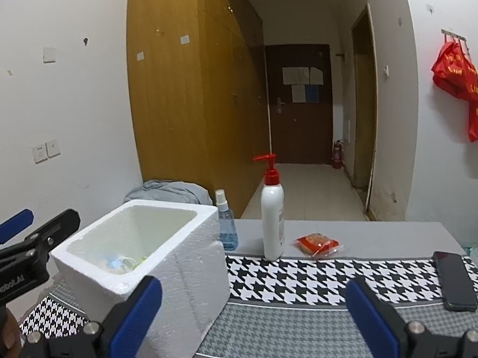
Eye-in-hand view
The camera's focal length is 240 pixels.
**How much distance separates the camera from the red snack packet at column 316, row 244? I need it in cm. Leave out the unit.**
45.5

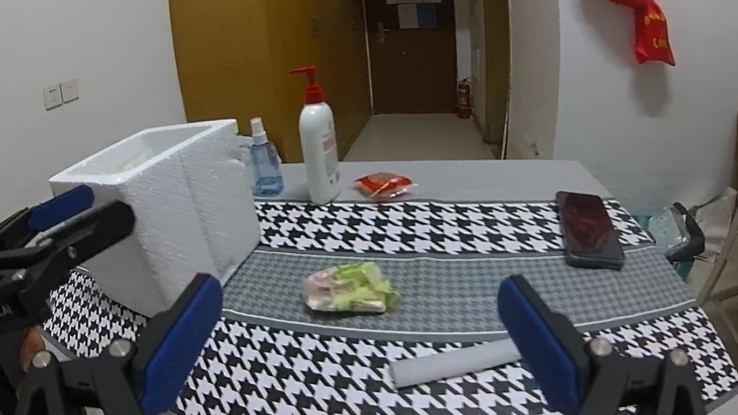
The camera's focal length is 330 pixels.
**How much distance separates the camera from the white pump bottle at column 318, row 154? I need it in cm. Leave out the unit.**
46.1

